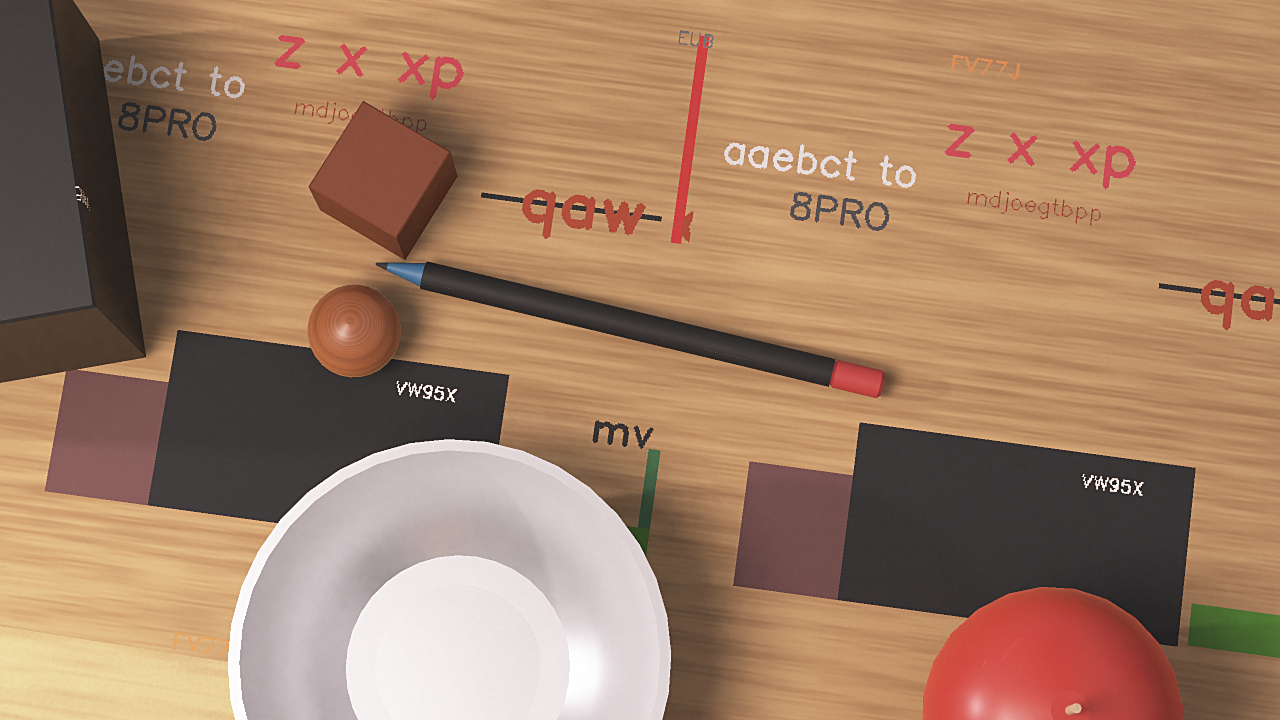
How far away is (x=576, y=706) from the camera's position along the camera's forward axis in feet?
2.455

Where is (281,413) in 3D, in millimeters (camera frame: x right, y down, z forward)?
(-102, 15, 770)

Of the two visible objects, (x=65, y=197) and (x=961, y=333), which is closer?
(x=65, y=197)

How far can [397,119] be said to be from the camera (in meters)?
0.786

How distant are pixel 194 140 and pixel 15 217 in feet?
0.295

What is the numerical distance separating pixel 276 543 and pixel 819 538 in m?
0.153

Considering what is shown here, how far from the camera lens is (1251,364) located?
772 mm

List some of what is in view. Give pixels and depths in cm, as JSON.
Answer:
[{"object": "cube", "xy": [383, 180], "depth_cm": 75.3}, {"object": "pen", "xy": [641, 327], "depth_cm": 76.6}]

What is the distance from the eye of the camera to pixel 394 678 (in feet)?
2.469

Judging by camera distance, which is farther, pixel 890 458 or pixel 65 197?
pixel 890 458

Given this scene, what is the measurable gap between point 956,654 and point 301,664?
179 millimetres

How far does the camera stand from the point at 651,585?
72.3 cm

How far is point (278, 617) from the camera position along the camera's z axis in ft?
2.420

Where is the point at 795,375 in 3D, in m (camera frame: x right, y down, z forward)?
(0.044, 0.004, 0.766)

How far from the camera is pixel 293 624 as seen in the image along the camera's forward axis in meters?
0.742

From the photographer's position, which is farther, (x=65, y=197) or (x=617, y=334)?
(x=617, y=334)

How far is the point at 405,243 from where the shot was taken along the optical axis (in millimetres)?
765

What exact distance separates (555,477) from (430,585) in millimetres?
56
